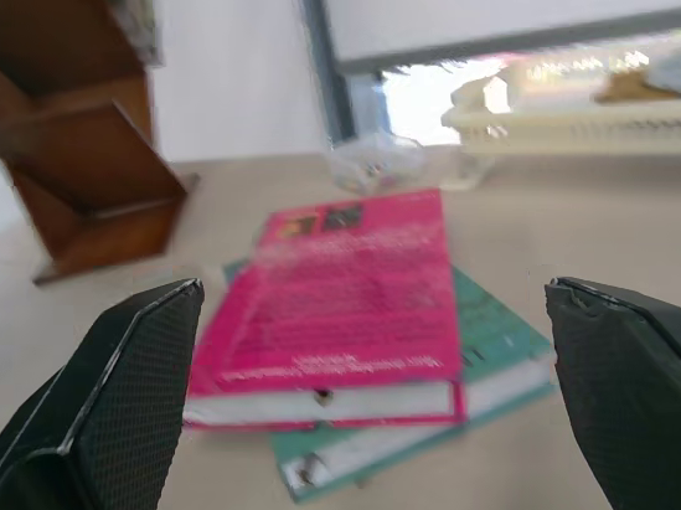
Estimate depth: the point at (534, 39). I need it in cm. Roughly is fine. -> 75
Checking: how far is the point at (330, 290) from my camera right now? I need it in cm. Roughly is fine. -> 31
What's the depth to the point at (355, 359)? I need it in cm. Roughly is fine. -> 25
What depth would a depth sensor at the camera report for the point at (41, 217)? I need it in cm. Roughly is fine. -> 61
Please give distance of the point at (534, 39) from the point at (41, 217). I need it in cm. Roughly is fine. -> 75
